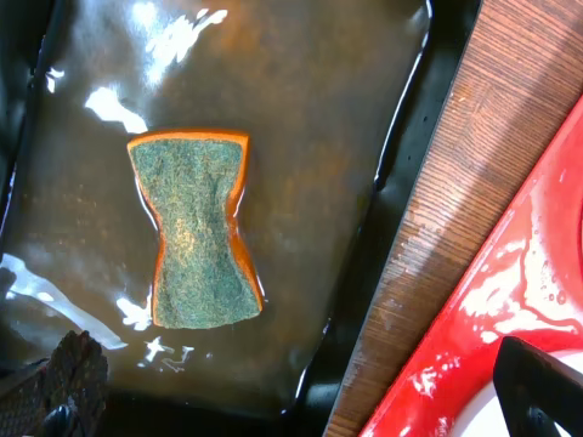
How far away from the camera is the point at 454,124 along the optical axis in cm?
22.3

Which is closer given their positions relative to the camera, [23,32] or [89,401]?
[89,401]

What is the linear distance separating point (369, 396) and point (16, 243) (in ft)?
0.713

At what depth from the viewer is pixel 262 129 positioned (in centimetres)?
20.7

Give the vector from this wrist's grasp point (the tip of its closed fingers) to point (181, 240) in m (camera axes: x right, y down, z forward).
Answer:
(-0.052, -0.023, 0.088)

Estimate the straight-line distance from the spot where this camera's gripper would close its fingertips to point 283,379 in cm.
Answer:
15.2

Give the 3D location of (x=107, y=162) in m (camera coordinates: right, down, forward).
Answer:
(-0.092, -0.028, 0.199)

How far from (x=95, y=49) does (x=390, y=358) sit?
9.28 inches

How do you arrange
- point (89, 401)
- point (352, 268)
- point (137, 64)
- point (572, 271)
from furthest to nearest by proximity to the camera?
point (572, 271) → point (352, 268) → point (137, 64) → point (89, 401)

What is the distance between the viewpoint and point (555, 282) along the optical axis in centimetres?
25.0

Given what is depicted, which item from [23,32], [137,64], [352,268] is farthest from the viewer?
[352,268]

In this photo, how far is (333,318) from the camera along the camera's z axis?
0.746 feet

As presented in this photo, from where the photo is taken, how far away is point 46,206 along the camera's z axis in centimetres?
19.9

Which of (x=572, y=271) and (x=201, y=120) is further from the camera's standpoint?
(x=572, y=271)

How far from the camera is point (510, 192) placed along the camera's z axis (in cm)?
23.5

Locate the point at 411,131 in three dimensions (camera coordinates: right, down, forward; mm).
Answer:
(62, -45, 202)

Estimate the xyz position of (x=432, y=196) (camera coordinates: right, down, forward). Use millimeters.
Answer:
(83, -13, 229)

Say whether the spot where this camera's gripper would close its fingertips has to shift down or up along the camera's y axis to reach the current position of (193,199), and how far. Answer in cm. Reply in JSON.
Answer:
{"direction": "up", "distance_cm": 4.2}

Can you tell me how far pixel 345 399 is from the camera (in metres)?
0.245

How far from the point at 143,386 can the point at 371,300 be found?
13.7cm

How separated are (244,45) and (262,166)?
6.1cm

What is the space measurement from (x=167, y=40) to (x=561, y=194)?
0.802 feet

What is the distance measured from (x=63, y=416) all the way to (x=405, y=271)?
191mm

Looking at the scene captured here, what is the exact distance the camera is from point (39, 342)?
8.27 inches

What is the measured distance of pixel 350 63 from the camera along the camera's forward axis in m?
0.207

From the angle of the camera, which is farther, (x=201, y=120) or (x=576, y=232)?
(x=576, y=232)

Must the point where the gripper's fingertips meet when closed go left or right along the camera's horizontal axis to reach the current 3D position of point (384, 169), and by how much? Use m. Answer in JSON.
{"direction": "right", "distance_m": 0.050}
